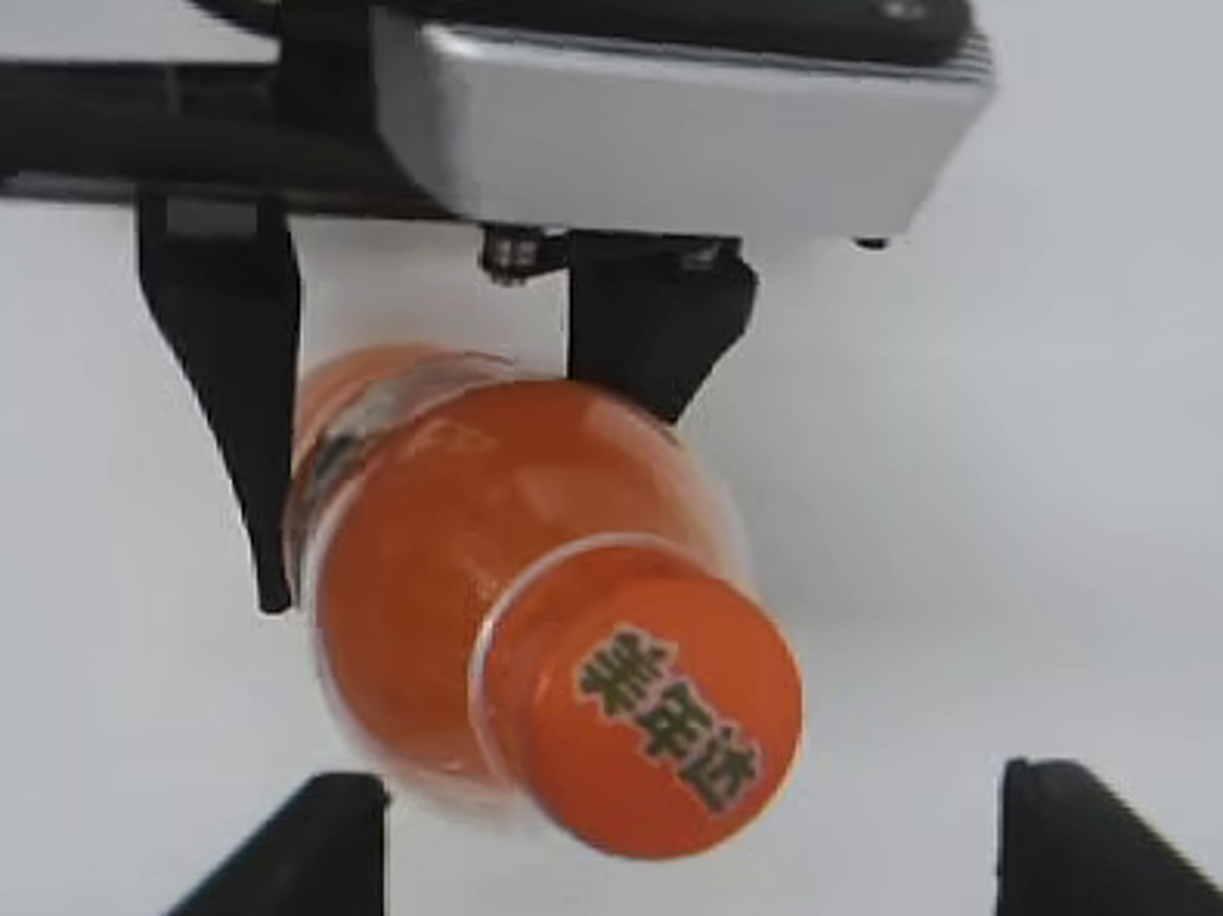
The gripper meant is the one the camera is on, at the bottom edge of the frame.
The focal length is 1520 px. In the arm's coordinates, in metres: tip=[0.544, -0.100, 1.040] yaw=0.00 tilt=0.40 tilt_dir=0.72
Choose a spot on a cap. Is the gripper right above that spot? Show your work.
Cap: pixel (645, 697)
Spot straight below the gripper: (608, 785)
Offset right in the picture ≈ 0.004 m
Offset up in the picture ≈ 0.009 m
Picture right, in the arm's axes = (cos(yaw), sin(yaw)) = (cos(0.00), sin(0.00)) = (1.000, 0.000)
Picture up, in the arm's axes = (-sin(yaw), cos(yaw)) = (0.000, 1.000)
Move = offset right * picture right + offset up * picture up = 0.004 * (1.000, 0.000) + 0.009 * (0.000, 1.000) = (0.004, 0.009) m
Goal = tip + move = (0.544, -0.100) + (0.004, 0.009) = (0.548, -0.091) m
Distance to move = sqrt(0.004^2 + 0.009^2) = 0.010 m
Lined up (within 0.02 m)? 0.010 < 0.02, so yes
